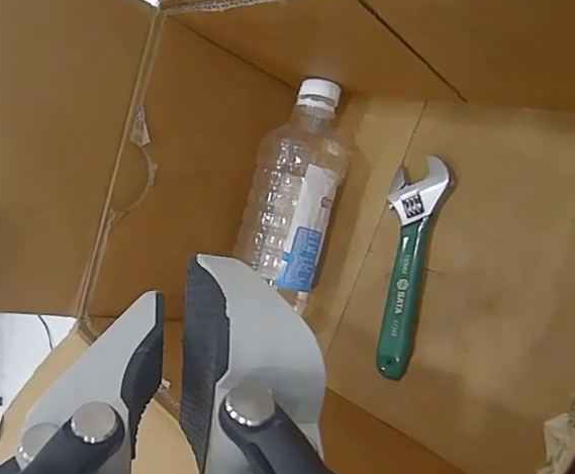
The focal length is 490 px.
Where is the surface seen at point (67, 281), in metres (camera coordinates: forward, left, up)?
(0.331, 0.161, -0.032)

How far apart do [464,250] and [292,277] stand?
0.12m

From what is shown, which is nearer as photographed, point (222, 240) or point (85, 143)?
point (85, 143)

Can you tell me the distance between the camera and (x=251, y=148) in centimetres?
42.8

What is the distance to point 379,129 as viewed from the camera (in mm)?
399

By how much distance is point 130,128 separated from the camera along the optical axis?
1.125 ft

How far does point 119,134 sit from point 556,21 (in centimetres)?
25.3

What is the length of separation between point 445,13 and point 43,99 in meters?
0.23

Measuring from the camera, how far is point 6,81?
27.7 centimetres

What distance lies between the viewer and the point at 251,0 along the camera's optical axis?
0.29 metres

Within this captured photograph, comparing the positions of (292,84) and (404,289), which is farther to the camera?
(292,84)

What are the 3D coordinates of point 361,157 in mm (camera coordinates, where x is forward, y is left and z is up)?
(407, -53, 60)

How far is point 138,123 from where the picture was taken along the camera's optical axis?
13.58 inches

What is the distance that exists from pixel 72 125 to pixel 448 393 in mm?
308

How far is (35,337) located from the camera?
1.94m

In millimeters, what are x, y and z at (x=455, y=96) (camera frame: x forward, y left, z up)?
(351, -105, 89)

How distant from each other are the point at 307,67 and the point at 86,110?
164mm

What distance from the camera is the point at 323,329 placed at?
402 millimetres

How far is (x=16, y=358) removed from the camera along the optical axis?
2.01 meters

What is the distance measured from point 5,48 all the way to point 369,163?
0.27 m
